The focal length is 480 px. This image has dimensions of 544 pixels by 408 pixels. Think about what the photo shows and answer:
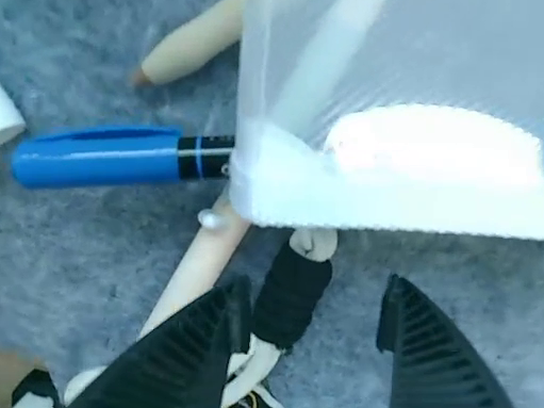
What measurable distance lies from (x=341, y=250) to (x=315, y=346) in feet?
0.113

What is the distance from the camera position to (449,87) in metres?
0.130

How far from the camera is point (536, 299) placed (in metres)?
0.142

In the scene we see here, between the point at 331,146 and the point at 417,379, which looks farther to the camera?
the point at 331,146

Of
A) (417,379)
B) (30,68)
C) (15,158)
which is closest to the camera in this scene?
(417,379)

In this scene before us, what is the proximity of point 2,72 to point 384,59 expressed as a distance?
4.43 inches

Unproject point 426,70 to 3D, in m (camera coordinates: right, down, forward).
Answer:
(0.042, -0.036, 0.129)

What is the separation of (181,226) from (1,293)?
2.75 inches

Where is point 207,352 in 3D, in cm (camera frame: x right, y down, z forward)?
(-1.3, 3.0, 9.8)

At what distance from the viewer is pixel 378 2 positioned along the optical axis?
126 millimetres

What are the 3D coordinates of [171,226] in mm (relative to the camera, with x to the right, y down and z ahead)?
(-32, 7, 152)

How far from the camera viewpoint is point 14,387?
0.173 meters

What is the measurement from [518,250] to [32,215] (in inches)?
5.94

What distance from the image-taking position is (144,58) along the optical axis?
13.9cm

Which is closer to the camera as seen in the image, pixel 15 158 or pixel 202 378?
pixel 202 378

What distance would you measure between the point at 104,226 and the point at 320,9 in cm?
9.3

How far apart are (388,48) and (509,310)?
86 millimetres

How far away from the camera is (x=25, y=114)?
14.9 centimetres

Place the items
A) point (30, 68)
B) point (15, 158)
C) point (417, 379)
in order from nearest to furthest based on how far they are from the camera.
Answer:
point (417, 379) < point (15, 158) < point (30, 68)

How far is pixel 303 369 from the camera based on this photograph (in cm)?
15.9

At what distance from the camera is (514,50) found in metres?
0.125

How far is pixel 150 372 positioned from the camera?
0.090m

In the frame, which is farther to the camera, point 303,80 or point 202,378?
point 303,80
